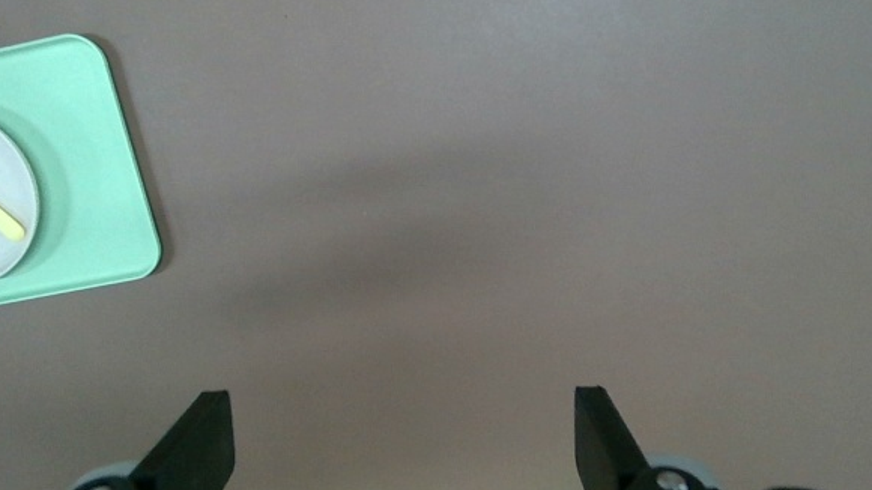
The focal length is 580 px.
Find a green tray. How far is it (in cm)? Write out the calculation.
Pixel: (45, 90)
Edge pixels: (17, 46), (62, 292)
Span in the image = sqrt((62 - 17)^2 + (292 - 46)^2) = 250 px
Real span: about 26.9 cm
Depth = focal length * real span / span in the image = 580 * 26.9 / 250 = 62.4 cm
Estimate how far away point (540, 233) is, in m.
0.609
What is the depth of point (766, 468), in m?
0.644
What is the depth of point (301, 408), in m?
0.661
